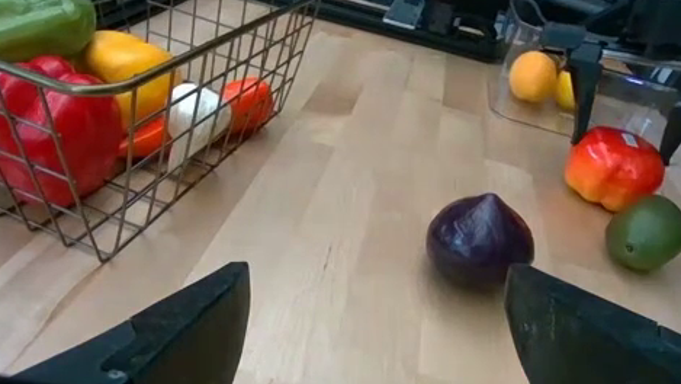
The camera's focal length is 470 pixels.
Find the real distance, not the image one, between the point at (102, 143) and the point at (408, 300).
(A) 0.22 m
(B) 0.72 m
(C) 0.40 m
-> A
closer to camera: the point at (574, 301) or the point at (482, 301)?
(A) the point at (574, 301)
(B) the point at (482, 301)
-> A
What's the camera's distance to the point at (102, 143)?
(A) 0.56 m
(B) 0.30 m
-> B
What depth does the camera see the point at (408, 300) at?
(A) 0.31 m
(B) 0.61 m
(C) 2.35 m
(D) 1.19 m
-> A
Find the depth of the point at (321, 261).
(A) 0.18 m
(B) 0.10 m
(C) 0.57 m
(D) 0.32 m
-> D
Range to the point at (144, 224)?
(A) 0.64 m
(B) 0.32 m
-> B
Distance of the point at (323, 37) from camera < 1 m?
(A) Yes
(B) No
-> A
